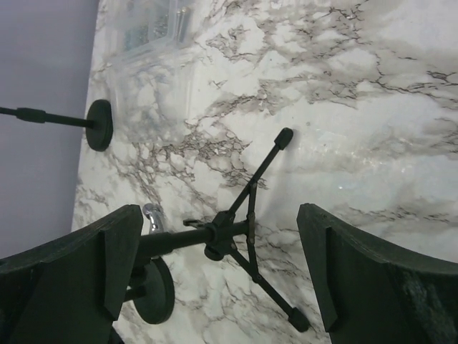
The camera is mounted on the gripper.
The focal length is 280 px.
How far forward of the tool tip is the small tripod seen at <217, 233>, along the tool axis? It's 0.046m.
